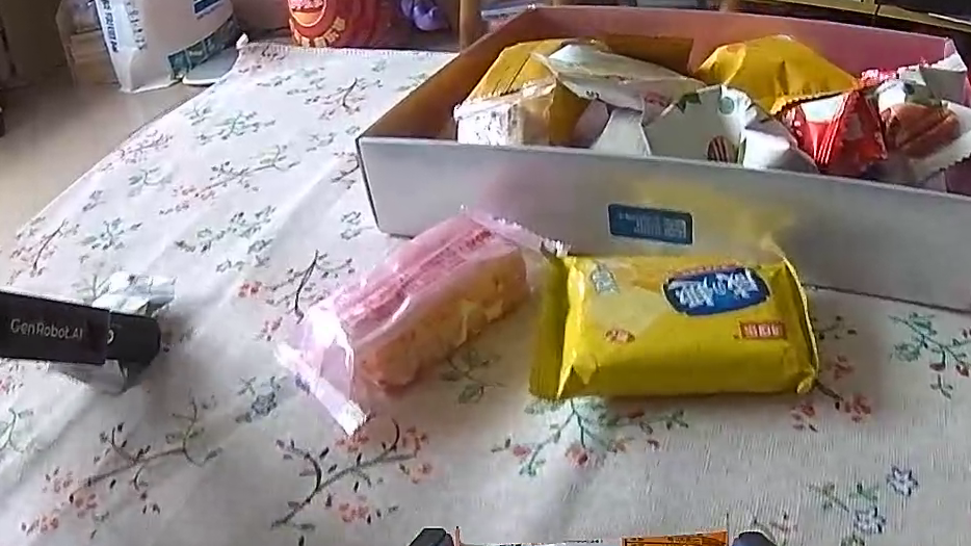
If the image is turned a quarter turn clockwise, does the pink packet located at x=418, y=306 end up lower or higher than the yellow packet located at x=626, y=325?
higher
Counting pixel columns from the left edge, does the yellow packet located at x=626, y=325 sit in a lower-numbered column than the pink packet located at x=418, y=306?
no
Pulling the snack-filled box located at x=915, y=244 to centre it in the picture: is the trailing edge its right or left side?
right
